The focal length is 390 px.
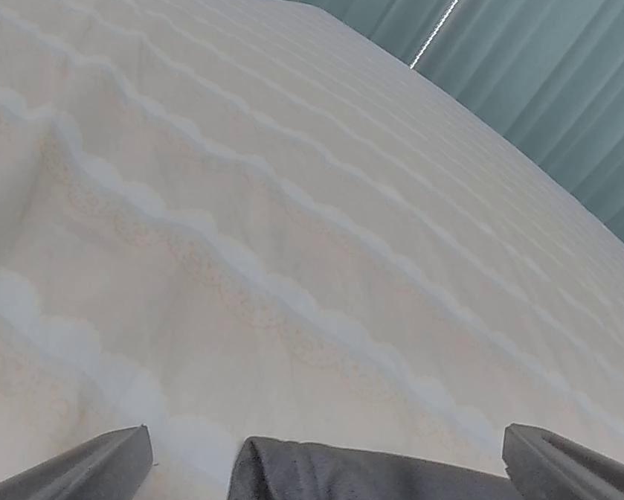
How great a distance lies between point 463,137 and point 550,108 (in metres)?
0.875

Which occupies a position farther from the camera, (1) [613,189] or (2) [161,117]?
(1) [613,189]

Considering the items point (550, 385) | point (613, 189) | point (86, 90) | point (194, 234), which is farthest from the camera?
point (613, 189)

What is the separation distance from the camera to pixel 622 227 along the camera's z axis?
4.385 ft

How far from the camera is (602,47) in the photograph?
1.049 m

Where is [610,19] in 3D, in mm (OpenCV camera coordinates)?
(1033, -800, 991)

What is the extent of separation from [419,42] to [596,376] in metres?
1.339

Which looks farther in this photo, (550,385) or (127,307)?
(550,385)

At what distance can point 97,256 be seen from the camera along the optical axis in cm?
14.2

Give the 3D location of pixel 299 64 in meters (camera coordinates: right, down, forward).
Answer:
(-0.017, -0.238, 0.466)

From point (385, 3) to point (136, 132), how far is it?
1.412 m

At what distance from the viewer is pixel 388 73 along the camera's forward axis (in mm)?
741

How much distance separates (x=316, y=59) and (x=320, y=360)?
49.6cm

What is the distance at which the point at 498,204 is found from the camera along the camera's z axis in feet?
1.509

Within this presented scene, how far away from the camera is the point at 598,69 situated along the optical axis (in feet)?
3.586

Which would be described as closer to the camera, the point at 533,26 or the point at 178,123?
the point at 178,123

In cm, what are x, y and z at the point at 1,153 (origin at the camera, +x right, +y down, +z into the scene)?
(-14.5, -4.4, 14.8)

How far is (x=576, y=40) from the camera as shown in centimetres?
107.7

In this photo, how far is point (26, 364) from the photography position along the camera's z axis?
0.332ft

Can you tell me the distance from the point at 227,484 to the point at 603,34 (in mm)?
1617

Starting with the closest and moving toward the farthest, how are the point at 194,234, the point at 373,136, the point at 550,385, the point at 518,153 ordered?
the point at 194,234, the point at 550,385, the point at 373,136, the point at 518,153

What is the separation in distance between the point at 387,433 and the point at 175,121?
21.8 centimetres

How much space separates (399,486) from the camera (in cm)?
12.2
